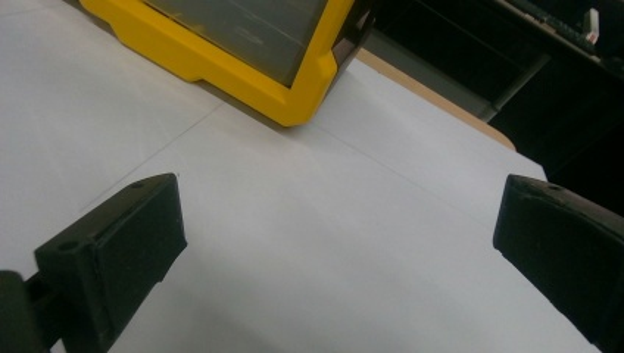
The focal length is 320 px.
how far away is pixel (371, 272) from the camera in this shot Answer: Roughly 15.9 centimetres from the viewpoint.
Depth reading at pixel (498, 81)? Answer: Depth: 142.1 centimetres.
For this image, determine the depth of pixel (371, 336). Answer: I'd estimate 13.7 centimetres.
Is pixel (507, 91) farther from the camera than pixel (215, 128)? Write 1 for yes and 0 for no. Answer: 1
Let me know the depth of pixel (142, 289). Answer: Maybe 6.2 centimetres.
